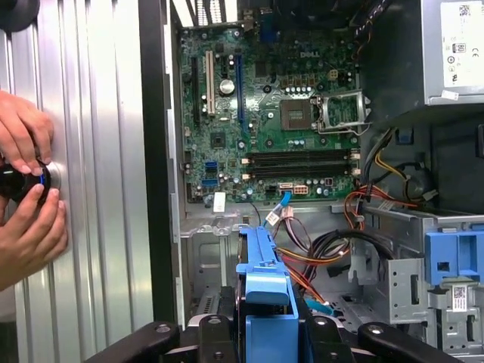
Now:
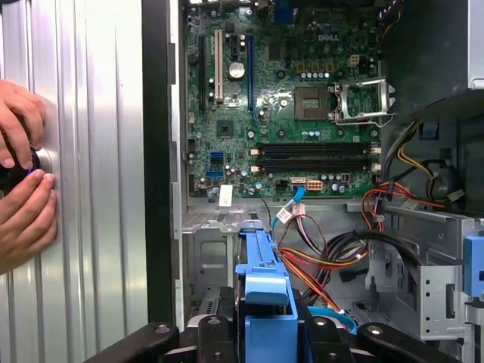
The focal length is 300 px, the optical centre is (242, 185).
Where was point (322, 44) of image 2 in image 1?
[304, 60]
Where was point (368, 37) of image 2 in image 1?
[346, 53]
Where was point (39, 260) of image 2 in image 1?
[52, 267]
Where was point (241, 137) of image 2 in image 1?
[233, 147]
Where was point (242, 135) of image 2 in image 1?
[233, 146]
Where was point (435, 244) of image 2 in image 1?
[405, 240]
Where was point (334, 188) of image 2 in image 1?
[319, 192]
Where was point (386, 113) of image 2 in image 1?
[363, 122]
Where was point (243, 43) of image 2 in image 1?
[231, 62]
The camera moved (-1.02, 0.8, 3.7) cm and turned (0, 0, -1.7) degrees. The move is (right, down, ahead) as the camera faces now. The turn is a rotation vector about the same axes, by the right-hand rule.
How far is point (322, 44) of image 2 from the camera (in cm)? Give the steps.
Match in image 1: (304, 60)
Lens distortion: small
With the camera's turn undone = (304, 60) rotated by (0, 0, 1.7) degrees = (308, 62)
Shift in y = 62 - 44 = 18 px
Pixels from centre = 62 - 185 = -123 px
Depth = (focal length * move down - pixels from centre * move ahead) / shift = (300 * 0.8 - (-123) * 3.7) / 18 = (240 - (-455.1)) / 18 = 695.1 / 18 = 38.6 cm
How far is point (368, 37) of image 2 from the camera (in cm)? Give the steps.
Match in image 1: (346, 53)
Lens distortion: small
With the camera's turn undone = (346, 53) rotated by (0, 0, 1.7) degrees = (350, 56)
Shift in y = 56 - 37 = 19 px
Pixels from centre = 56 - 185 = -129 px
Depth = (focal length * move down - pixels from centre * move ahead) / shift = (300 * 0.8 - (-129) * 3.7) / 19 = (240 - (-477.3)) / 19 = 717.3 / 19 = 37.8 cm
